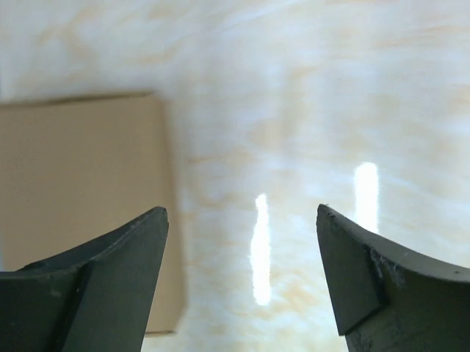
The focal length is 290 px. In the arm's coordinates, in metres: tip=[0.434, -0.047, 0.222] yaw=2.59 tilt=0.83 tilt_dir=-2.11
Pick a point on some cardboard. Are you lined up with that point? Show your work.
Cardboard: at (85, 166)
Going straight down, the gripper lands at: (245, 185)
Gap right in the image ≈ -0.185 m
Gap up in the image ≈ 0.024 m
Image right, in the arm's axes = (cos(yaw), sin(yaw)) = (cos(2.59), sin(2.59)) = (-0.852, 0.524)
Image up, in the arm's axes = (-sin(yaw), cos(yaw)) = (-0.524, -0.852)
Move = gap right × image right + gap up × image up = -0.185 × (-0.852, 0.524) + 0.024 × (-0.524, -0.852) = (0.145, -0.117) m
New position = tip + move = (0.434, -0.047) + (0.145, -0.117) = (0.579, -0.164) m
Distance to move = √(0.145² + (-0.117)²) = 0.186 m
Lined up (within 0.02 m)? 0.186 ≥ 0.02, so no
